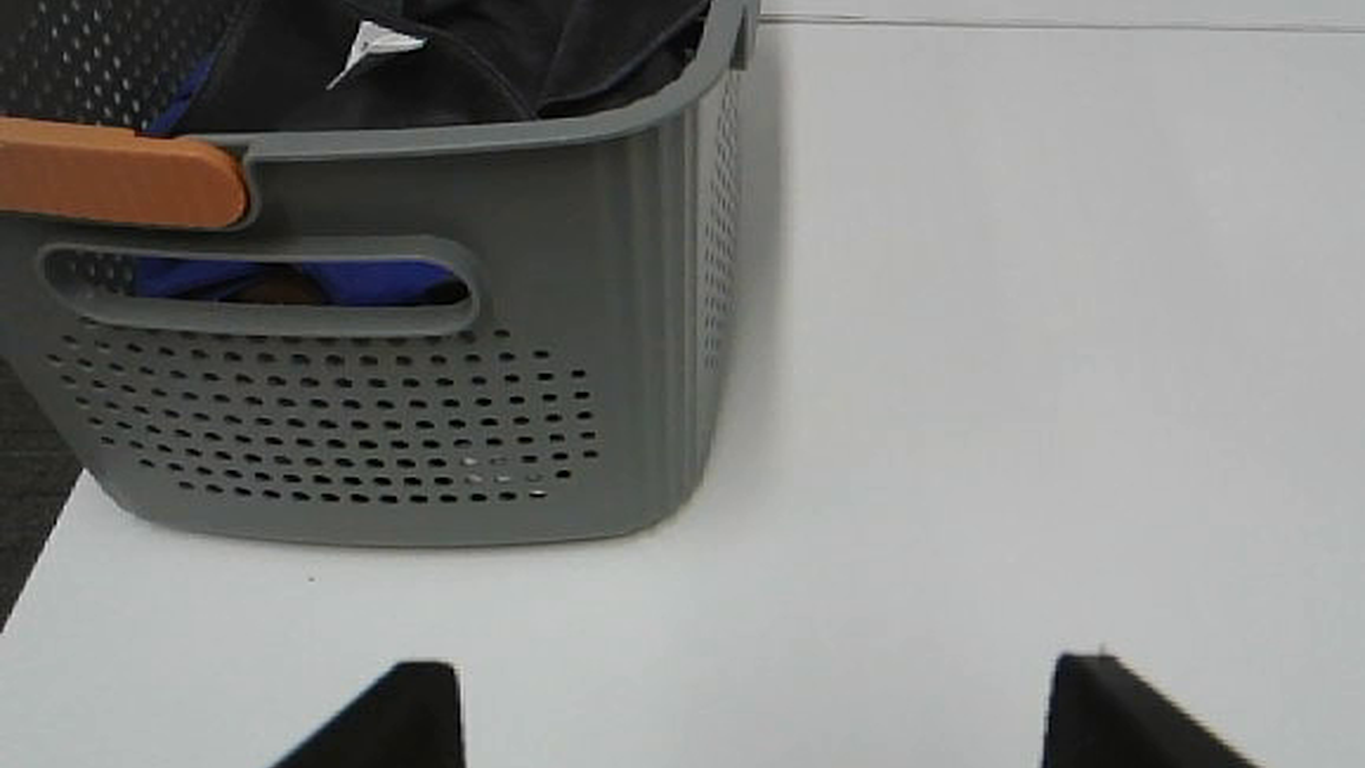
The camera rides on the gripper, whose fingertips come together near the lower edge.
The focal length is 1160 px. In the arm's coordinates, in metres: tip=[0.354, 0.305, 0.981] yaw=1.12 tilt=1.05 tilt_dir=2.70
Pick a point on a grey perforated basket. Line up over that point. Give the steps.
Grey perforated basket: at (428, 393)
Spot straight below the gripper: below the picture
Gap right in the picture ≈ -0.098 m
Gap up in the picture ≈ 0.191 m
Picture right, in the arm's axes = (cos(yaw), sin(yaw)) = (cos(1.12), sin(1.12)) = (0.436, 0.900)
Picture up, in the arm's axes = (-sin(yaw), cos(yaw)) = (-0.900, 0.436)
Move = gap right · picture right + gap up · picture up = -0.098 · (0.436, 0.900) + 0.191 · (-0.900, 0.436) = (-0.215, -0.005) m
Goal = tip + move = (0.354, 0.305) + (-0.215, -0.005) = (0.139, 0.300) m
Distance to move = √((-0.215)² + (-0.005)²) = 0.215 m
Lined up before moving (within 0.02 m)? 0.215 ≥ 0.02, so no
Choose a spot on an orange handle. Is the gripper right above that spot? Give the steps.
Orange handle: at (119, 168)
Spot straight below the gripper: below the picture
Gap right in the picture ≈ -0.154 m
Gap up in the picture ≈ 0.182 m
Picture right, in the arm's axes = (cos(yaw), sin(yaw)) = (cos(1.12), sin(1.12)) = (0.436, 0.900)
Picture up, in the arm's axes = (-sin(yaw), cos(yaw)) = (-0.900, 0.436)
Move = gap right · picture right + gap up · picture up = -0.154 · (0.436, 0.900) + 0.182 · (-0.900, 0.436) = (-0.231, -0.059) m
Goal = tip + move = (0.354, 0.305) + (-0.231, -0.059) = (0.123, 0.246) m
Distance to move = √((-0.231)² + (-0.059)²) = 0.238 m
Lined up (within 0.02 m)? 0.238 ≥ 0.02, so no
